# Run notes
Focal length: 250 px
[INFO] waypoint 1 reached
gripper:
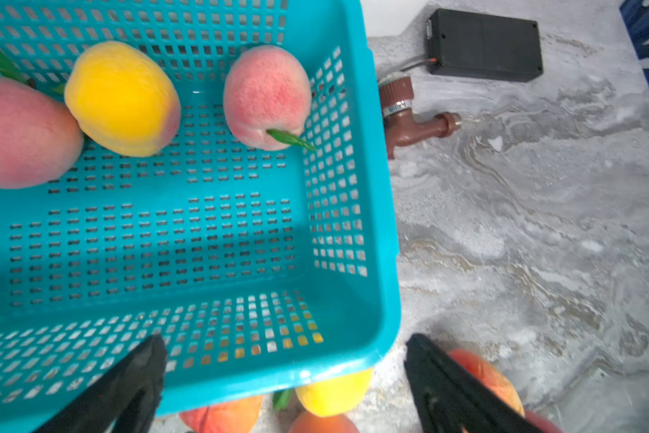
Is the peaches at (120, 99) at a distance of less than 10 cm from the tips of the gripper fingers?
no
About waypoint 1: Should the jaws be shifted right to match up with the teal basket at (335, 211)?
yes
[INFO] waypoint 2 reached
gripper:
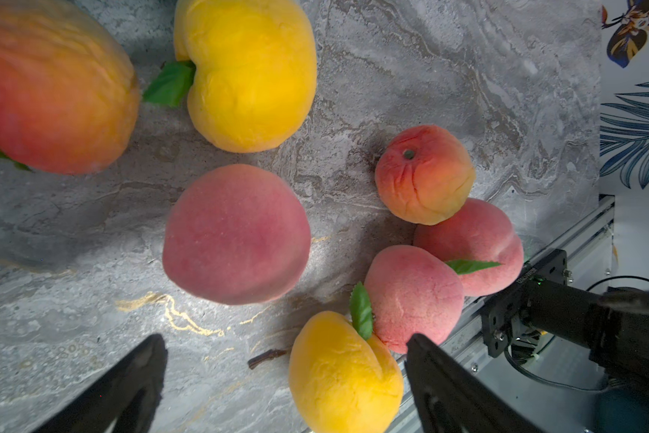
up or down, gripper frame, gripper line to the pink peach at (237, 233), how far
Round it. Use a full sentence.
In the tool frame, the up-or-down offset from the tool line to the pink peach at (237, 233) is 3 cm up.
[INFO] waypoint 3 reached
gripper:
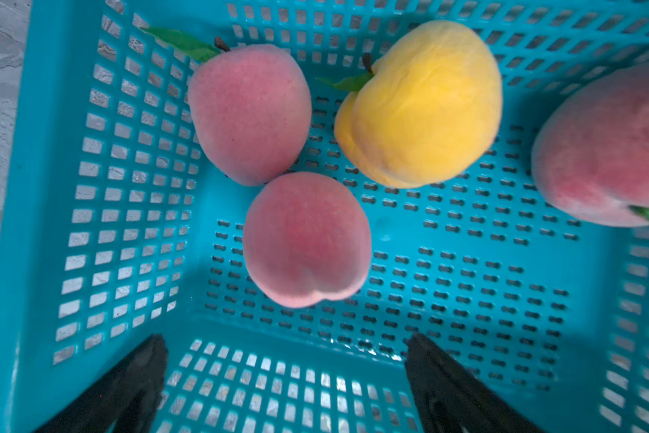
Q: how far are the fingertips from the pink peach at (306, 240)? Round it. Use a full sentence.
The gap from the gripper tips to the pink peach at (306, 240) is around 4 cm.
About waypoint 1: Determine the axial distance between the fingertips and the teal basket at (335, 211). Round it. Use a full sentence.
Moving straight along its axis, the tool tip reaches the level of the teal basket at (335, 211) after 13 cm.
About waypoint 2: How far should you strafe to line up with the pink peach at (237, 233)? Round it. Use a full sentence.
Measured sideways from the fingers, the position of the pink peach at (237, 233) is 2 cm to the left.
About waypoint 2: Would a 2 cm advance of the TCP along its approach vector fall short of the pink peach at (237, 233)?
yes
